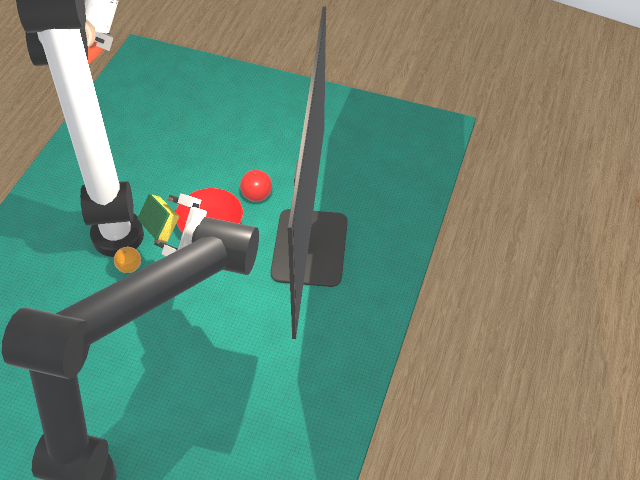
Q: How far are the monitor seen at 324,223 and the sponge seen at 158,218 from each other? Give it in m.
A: ~0.4 meters
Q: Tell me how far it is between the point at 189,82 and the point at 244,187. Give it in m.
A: ~0.5 meters
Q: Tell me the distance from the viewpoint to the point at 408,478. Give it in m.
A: ~2.3 meters
